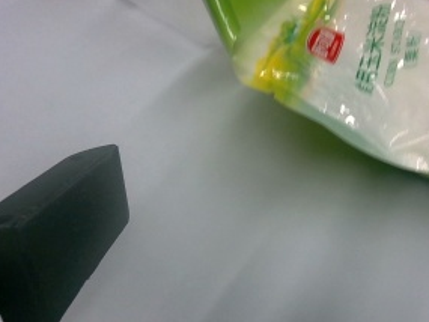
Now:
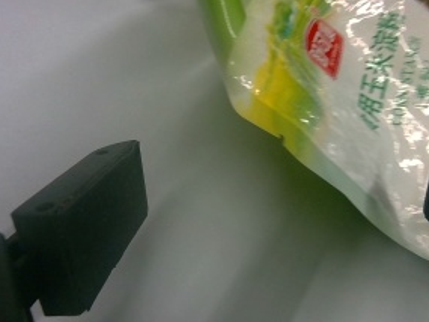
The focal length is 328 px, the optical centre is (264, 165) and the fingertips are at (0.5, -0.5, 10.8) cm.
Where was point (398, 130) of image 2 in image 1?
[388, 88]
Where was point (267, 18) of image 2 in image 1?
[274, 33]
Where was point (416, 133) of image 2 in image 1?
[402, 85]
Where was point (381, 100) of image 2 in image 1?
[376, 70]
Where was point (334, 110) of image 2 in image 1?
[331, 84]
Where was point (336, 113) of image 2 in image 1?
[332, 85]
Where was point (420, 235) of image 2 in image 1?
[406, 155]
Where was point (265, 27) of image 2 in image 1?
[272, 39]
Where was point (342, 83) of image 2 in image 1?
[340, 66]
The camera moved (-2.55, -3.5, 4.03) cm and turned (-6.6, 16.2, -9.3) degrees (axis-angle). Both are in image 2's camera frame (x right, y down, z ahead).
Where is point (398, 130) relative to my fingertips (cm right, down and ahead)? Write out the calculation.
Match in image 1: (388, 88)
Lens distortion: small
With the camera's turn undone = (388, 88) rotated by (6.6, -16.2, 9.3) degrees = (305, 67)
Disparity in x = 305 - 398 = -93 px
Pixels from centre = 305 - 264 = 41 px
Depth = (focal length * move right - pixels from centre * move ahead) / disparity = (328 * (-2.55) - 41 * 4.03) / (-93) = (-836.4 - 165.23) / (-93) = -1001.63 / (-93) = 10.8 cm
Right of the camera = (x - centre x) * depth / focal length = (398 - 264) * 10.8 / 328 = 4.4 cm
Down from the camera = (y - centre y) * depth / focal length = (130 - 165) * 10.8 / 328 = -1.2 cm
From the fingertips = (right, down, depth) - fingertips = (4.4, -1.2, 10.8) - (0.5, -0.5, 10.8) = (3.9, -0.7, 0.0) cm
Is that point where the fingertips would close? maybe
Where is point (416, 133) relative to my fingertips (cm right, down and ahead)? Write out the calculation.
Match in image 1: (402, 85)
Lens distortion: small
With the camera's turn undone = (402, 85) rotated by (6.6, -16.2, 9.3) degrees = (318, 67)
Disparity in x = 318 - 416 = -98 px
Pixels from centre = 318 - 264 = 54 px
Depth = (focal length * move right - pixels from centre * move ahead) / disparity = (328 * (-2.55) - 54 * 4.03) / (-98) = (-836.4 - 217.62) / (-98) = -1054.02 / (-98) = 10.8 cm
Right of the camera = (x - centre x) * depth / focal length = (416 - 264) * 10.8 / 328 = 5.0 cm
Down from the camera = (y - centre y) * depth / focal length = (133 - 165) * 10.8 / 328 = -1.1 cm
From the fingertips = (right, down, depth) - fingertips = (5.0, -1.1, 10.8) - (0.5, -0.5, 10.8) = (4.5, -0.6, 0.0) cm
Is that point where the fingertips would close? maybe
